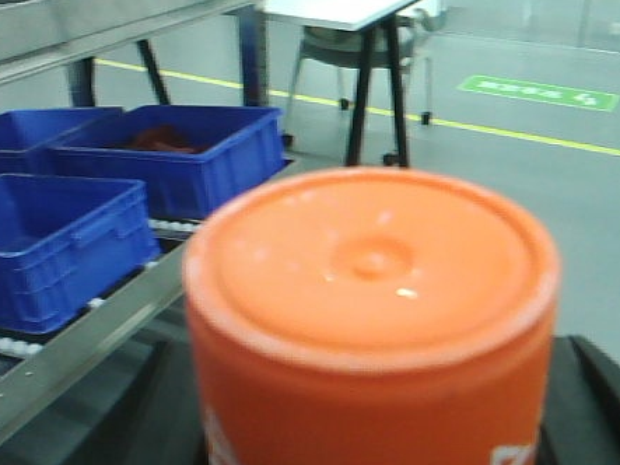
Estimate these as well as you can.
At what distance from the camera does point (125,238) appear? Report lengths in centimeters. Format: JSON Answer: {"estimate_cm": 139.0}
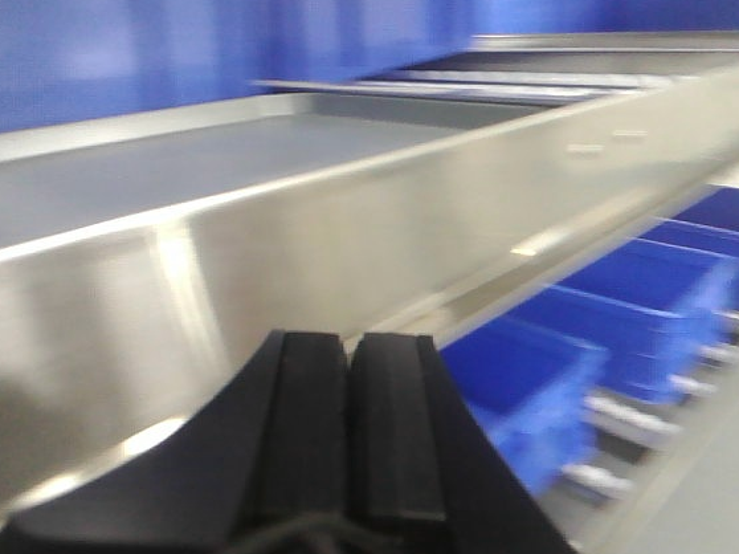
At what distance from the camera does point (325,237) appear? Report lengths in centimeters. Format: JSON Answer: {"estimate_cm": 23.1}
